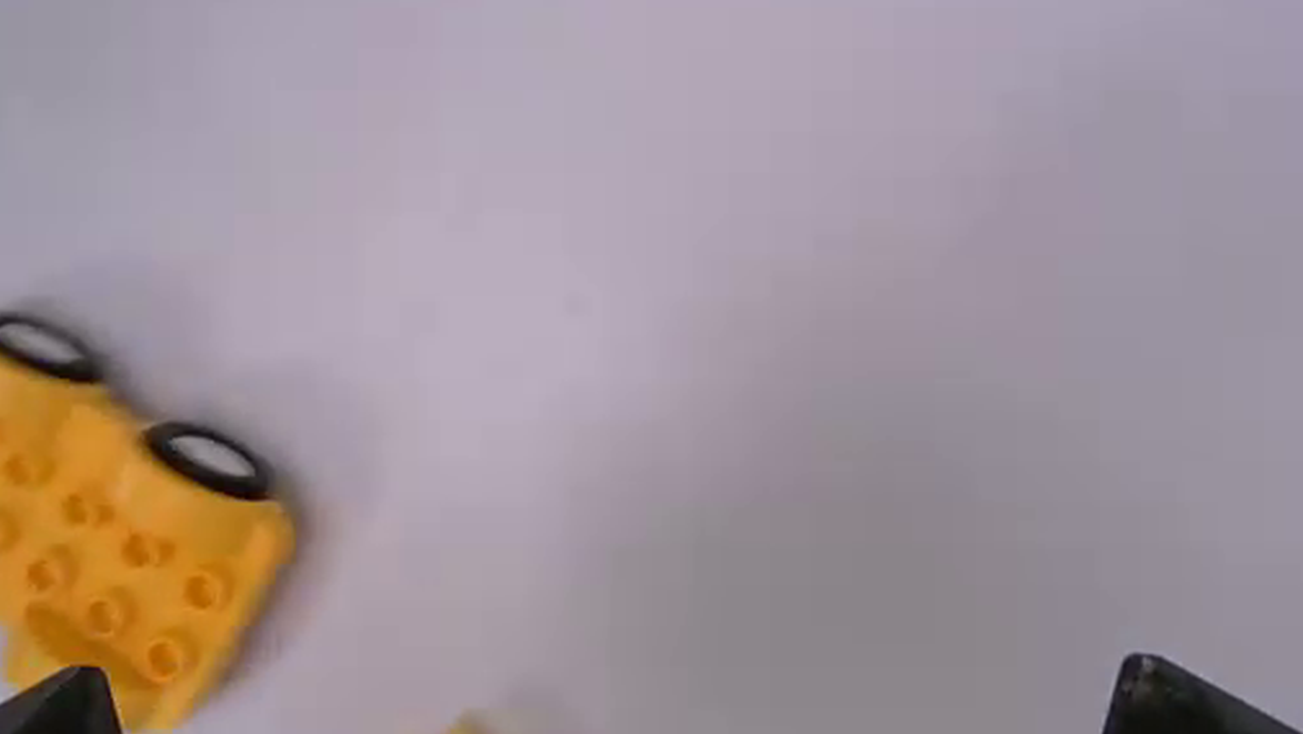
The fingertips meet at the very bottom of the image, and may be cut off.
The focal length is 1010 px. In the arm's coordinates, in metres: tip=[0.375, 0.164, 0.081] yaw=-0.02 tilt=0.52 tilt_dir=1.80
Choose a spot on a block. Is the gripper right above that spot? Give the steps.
Block: at (6, 493)
Going straight down, the gripper lands at: (695, 542)
Gap right in the picture ≈ -0.142 m
Gap up in the picture ≈ 0.011 m
Picture right, in the arm's axes = (cos(yaw), sin(yaw)) = (cos(-0.02), sin(-0.02)) = (1.000, -0.020)
Picture up, in the arm's axes = (-sin(yaw), cos(yaw)) = (0.020, 1.000)
Move = gap right · picture right + gap up · picture up = -0.142 · (1.000, -0.020) + 0.011 · (0.020, 1.000) = (-0.142, 0.014) m
Target = tip + move = (0.375, 0.164) + (-0.142, 0.014) = (0.233, 0.178) m
Distance to move = √((-0.142)² + 0.014²) = 0.143 m
Lined up (within 0.02 m)? 0.143 ≥ 0.02, so no
